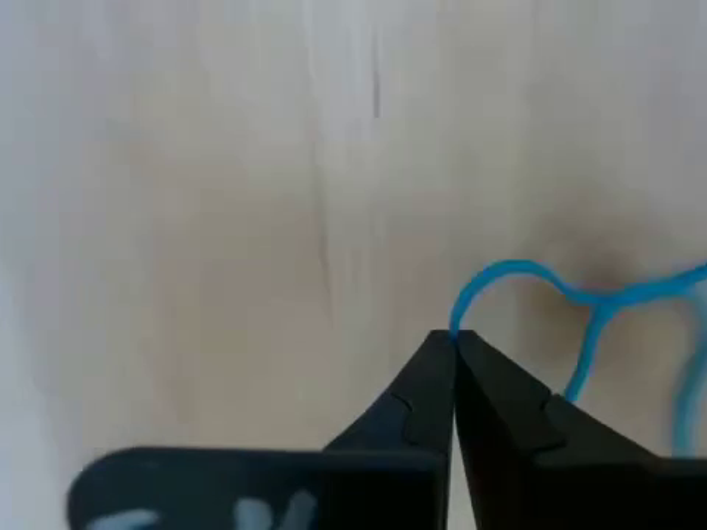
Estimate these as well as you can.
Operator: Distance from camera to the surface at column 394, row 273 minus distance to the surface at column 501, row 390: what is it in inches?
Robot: 1.6
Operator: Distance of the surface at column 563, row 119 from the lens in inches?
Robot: 3.9
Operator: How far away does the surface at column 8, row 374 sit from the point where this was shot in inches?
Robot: 5.7
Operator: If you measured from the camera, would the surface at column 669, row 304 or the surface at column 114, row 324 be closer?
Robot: surface at column 669, row 304
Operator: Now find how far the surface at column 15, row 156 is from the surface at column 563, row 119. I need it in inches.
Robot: 5.1
